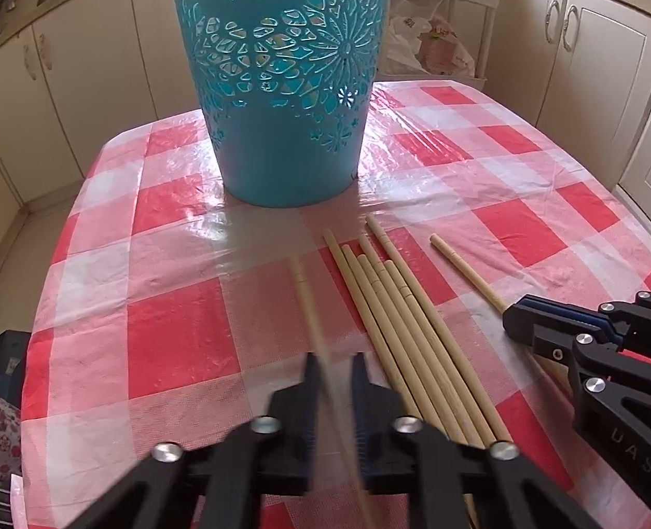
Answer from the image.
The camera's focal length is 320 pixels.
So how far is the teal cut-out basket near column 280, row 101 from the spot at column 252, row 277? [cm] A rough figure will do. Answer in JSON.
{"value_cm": 9}
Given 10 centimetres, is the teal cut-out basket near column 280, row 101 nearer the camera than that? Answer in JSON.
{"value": false}
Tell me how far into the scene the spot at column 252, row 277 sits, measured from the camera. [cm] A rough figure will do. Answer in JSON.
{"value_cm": 16}
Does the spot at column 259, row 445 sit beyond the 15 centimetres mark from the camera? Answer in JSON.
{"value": false}
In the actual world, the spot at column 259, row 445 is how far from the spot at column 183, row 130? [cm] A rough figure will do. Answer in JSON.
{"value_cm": 31}
